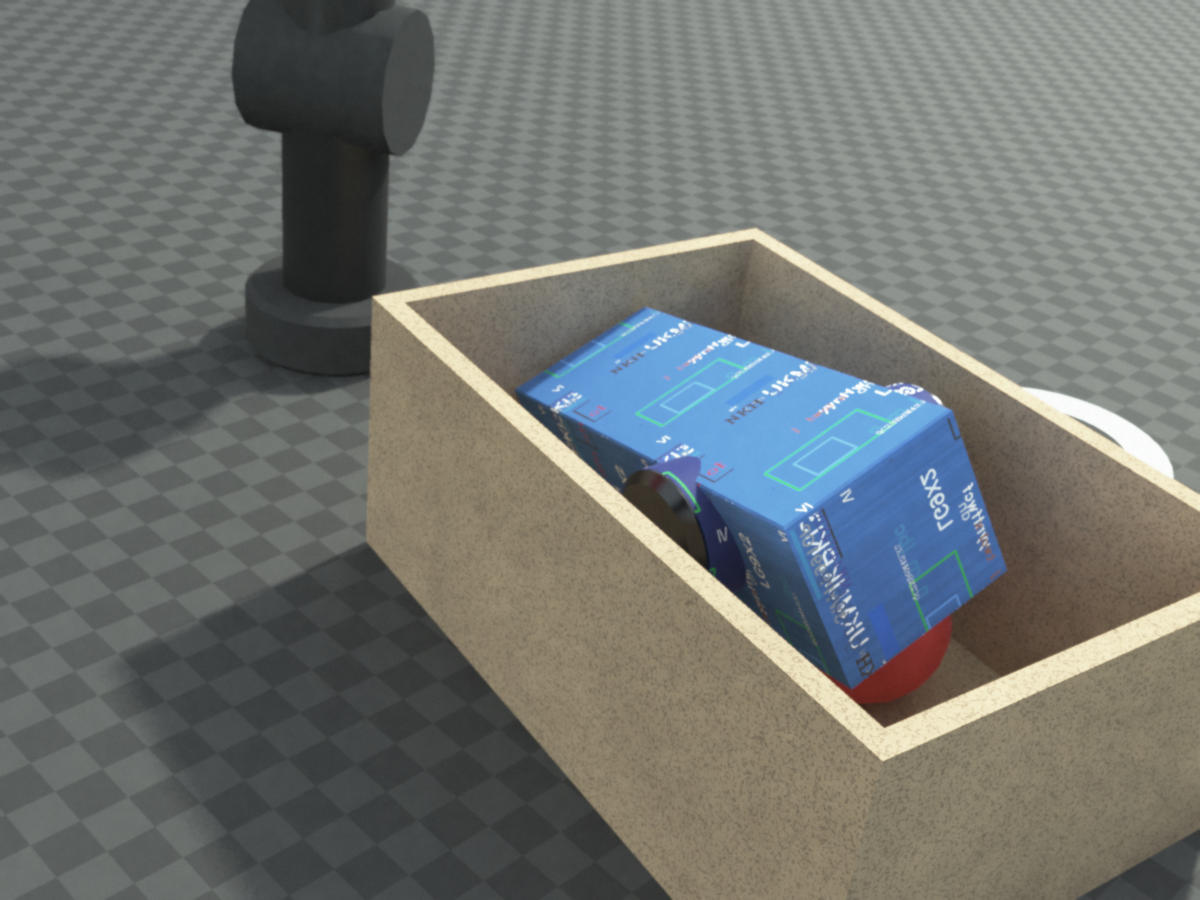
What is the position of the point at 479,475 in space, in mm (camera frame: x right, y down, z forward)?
(-45, 9, 548)

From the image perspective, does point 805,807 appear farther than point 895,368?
No

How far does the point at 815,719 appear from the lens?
40.9cm

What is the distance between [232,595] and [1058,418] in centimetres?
33.9

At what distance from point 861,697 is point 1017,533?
9.3 centimetres

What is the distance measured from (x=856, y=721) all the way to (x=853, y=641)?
9.2cm

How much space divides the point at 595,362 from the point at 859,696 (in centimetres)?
18.0

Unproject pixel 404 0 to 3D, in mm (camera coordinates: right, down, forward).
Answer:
(-188, -433, 1421)

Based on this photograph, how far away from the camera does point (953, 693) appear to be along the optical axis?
60.1 cm

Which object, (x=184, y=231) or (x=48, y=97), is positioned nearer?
(x=184, y=231)

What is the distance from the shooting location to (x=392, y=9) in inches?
28.08

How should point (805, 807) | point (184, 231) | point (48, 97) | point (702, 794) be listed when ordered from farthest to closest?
1. point (48, 97)
2. point (184, 231)
3. point (702, 794)
4. point (805, 807)

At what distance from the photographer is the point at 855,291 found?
2.121ft

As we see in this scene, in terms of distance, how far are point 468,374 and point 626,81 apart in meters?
0.785

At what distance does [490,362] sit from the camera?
633mm

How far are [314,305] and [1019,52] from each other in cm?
97.6

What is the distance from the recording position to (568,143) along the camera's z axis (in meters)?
1.124

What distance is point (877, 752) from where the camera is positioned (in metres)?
0.391

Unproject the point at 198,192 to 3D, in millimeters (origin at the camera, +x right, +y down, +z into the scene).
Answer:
(-264, -169, 970)

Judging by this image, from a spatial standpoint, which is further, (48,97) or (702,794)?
(48,97)

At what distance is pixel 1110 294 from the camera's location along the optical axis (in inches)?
38.61

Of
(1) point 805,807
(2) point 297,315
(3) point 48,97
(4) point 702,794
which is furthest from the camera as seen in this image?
(3) point 48,97

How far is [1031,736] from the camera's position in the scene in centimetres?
43.2
